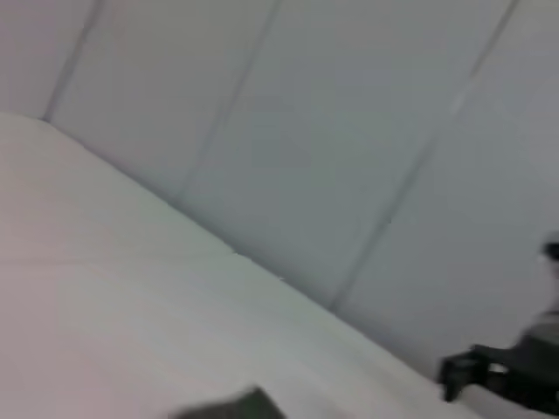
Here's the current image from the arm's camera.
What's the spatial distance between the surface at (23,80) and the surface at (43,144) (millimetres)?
169 millimetres
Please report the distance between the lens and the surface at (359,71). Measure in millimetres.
910 millimetres
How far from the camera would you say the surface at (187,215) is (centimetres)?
102.3 centimetres
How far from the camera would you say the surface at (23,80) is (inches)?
40.9 inches
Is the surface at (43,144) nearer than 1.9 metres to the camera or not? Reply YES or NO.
YES
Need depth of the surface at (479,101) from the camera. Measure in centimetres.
83.5 centimetres
